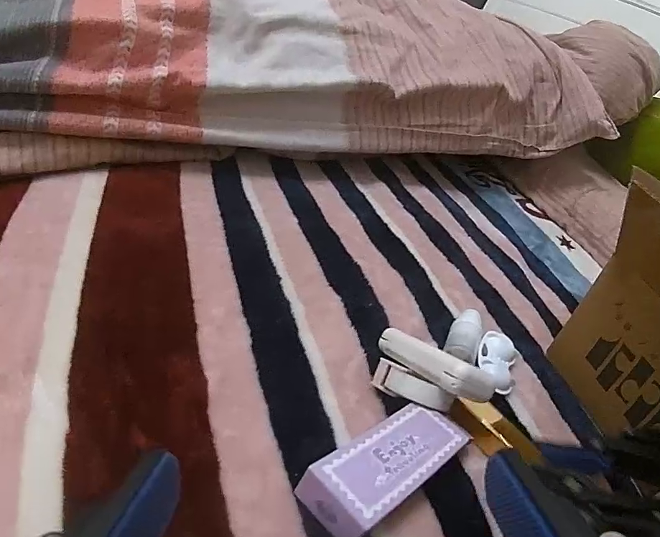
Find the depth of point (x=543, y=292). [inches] 17.1
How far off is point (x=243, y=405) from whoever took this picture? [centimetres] 22.3
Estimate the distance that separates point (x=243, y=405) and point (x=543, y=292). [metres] 0.351
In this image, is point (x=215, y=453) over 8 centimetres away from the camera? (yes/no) yes
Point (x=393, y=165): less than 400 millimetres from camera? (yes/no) no
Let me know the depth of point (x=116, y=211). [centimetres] 34.1
